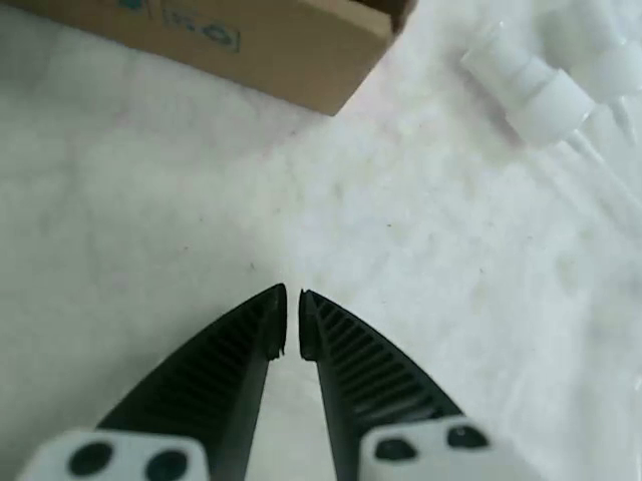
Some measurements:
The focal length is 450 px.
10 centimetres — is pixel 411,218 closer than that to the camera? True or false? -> False.
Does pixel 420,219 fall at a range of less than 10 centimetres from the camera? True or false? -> False.
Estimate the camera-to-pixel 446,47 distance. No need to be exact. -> ~17 centimetres.
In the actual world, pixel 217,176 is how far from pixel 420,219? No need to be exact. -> ~7 centimetres.
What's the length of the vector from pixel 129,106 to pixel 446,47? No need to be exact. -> ~12 centimetres.
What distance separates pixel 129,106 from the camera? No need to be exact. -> ~15 centimetres.
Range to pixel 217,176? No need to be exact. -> ~16 centimetres.
